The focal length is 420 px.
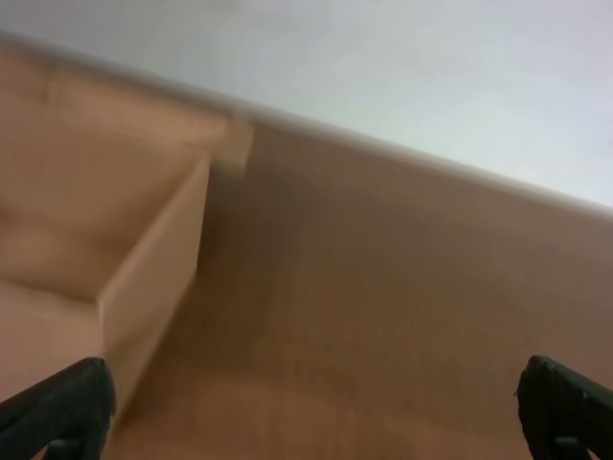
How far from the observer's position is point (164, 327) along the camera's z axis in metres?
0.275

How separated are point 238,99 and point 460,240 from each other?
36.6 cm

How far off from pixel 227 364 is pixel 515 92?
20.36 inches

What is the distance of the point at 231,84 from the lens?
59.4 centimetres

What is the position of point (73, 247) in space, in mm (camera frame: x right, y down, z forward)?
(-174, 13, 315)

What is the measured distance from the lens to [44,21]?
57.2 centimetres

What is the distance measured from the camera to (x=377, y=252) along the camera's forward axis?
403mm

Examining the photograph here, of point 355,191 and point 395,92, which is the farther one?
point 395,92

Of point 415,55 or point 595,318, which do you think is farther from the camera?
point 415,55

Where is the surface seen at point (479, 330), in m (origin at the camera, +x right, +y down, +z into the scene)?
(0.150, 0.087, 0.352)

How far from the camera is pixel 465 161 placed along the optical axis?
621 millimetres

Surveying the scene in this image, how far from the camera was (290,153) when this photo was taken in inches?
20.17

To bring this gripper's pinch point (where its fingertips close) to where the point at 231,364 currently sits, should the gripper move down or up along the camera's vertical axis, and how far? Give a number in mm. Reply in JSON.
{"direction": "down", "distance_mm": 54}

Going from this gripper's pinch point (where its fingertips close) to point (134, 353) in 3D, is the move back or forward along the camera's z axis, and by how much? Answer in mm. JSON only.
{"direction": "forward", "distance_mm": 134}

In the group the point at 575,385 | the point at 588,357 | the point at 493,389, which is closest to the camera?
the point at 575,385

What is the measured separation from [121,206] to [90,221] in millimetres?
34

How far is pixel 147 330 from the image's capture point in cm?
24.2

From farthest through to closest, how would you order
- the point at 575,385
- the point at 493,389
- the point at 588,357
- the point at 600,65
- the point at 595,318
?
the point at 600,65
the point at 595,318
the point at 588,357
the point at 493,389
the point at 575,385

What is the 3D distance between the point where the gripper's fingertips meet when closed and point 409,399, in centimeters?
21.6

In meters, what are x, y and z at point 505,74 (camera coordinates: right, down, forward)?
(0.265, -0.207, 0.541)

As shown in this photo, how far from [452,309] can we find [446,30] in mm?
363

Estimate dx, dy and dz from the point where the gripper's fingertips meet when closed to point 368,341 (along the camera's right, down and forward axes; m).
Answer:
(0.045, 0.051, 0.218)

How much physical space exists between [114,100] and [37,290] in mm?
194

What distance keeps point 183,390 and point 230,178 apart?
242 millimetres

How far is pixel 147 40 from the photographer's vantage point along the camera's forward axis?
571 millimetres

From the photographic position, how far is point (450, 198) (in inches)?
20.80

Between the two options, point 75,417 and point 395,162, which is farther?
point 395,162
